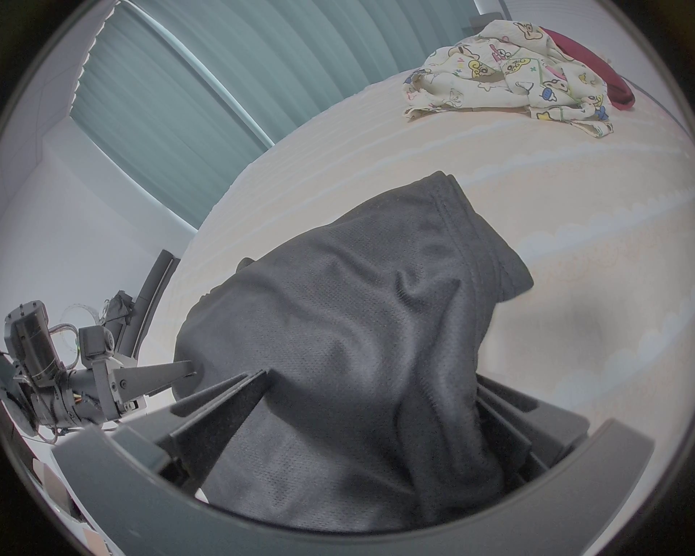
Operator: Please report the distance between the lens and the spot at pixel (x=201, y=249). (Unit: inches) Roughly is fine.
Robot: ~21 in
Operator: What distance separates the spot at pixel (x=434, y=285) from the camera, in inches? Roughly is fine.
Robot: ~4 in
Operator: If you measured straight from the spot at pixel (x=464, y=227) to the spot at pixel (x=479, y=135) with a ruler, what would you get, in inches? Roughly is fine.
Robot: ~6 in
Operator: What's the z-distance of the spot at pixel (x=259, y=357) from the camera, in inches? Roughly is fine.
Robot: ~5 in
